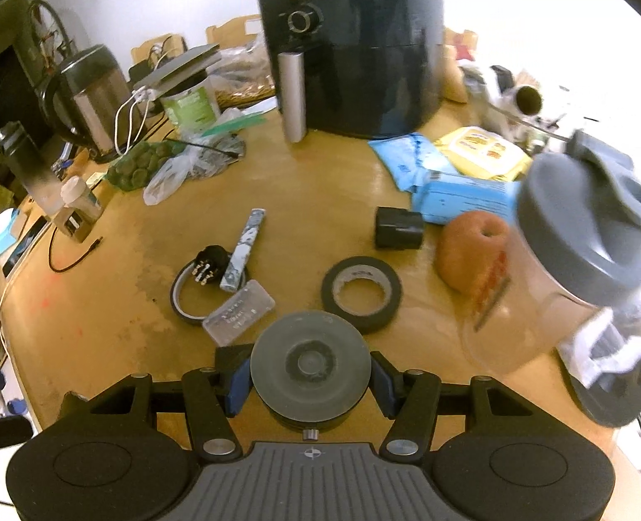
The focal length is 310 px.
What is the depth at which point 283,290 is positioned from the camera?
305 mm

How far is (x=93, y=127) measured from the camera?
488 mm

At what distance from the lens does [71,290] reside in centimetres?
34.2

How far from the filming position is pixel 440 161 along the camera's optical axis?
1.162 ft

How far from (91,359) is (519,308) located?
16.14 inches

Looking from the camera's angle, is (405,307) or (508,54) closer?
(405,307)

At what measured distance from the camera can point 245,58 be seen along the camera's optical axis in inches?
22.30

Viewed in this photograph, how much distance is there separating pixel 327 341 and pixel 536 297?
0.374 feet

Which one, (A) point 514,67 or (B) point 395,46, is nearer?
(B) point 395,46

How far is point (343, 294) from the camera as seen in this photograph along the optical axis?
0.966 ft

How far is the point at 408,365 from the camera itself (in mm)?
246

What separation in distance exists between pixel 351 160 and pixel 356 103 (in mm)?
85

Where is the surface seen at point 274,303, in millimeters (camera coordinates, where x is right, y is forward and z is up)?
(-43, 287, -40)

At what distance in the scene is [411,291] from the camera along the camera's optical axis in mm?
288

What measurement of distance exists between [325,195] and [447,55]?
35.8 centimetres

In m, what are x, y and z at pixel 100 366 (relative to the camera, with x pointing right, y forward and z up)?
(-0.246, 0.271, -0.114)

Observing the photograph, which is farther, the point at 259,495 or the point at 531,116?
the point at 531,116

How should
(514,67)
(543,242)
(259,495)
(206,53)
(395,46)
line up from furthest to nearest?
1. (206,53)
2. (514,67)
3. (395,46)
4. (543,242)
5. (259,495)

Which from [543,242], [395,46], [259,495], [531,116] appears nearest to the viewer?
[259,495]

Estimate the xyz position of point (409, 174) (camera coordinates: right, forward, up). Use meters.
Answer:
(0.108, 0.357, 0.106)

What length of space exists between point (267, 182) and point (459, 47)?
34.2 cm

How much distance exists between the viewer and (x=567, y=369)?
19.4 cm

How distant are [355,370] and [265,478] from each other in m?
0.08
